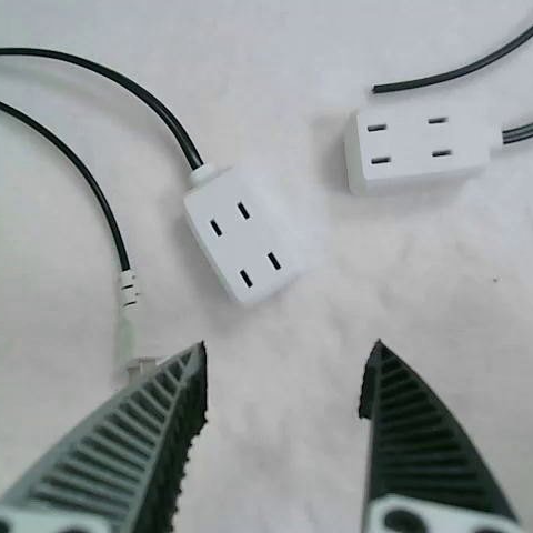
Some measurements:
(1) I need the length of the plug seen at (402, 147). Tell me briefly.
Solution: Tip to tip, the plug seen at (402, 147) measures about 5.9 centimeters.
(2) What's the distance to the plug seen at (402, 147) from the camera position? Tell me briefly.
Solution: The camera is separated from the plug seen at (402, 147) by 18.1 centimeters.
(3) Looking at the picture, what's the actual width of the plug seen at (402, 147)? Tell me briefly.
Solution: To grasp the plug seen at (402, 147), the gripper must open about 2.9 centimeters.
